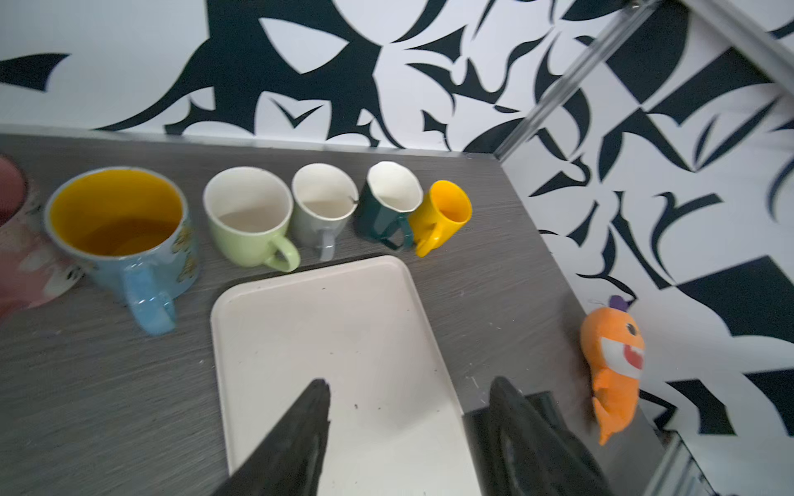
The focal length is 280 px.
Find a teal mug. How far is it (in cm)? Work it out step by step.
Pixel: (393, 193)
Edge pixels: (380, 242), (401, 165)
Apparent size = sqrt((401 - 380)**2 + (242 - 165)**2) = 80 px
Real size ~ 11.6 cm
Depth = focal length * real size / apparent size = 280 * 11.6 / 80 = 40.6 cm
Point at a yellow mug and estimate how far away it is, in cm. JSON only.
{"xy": [431, 221], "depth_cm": 44.8}
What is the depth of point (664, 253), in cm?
57.4
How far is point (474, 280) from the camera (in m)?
0.537
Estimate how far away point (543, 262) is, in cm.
66.7
